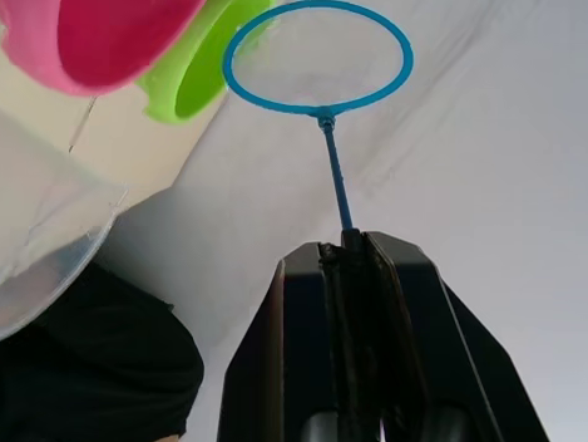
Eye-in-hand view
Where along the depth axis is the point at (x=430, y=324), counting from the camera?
6.3 cm.

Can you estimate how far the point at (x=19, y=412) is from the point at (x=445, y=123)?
88.1 cm.

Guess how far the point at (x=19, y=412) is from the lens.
87.3 cm.

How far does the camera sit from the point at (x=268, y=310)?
7.1 cm.

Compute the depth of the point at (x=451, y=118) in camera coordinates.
72.4 cm.

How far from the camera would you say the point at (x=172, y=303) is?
103.0 cm.

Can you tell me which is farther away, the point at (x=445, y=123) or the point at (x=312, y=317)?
The point at (x=445, y=123).

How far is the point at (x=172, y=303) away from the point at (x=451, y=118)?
66.1 cm.

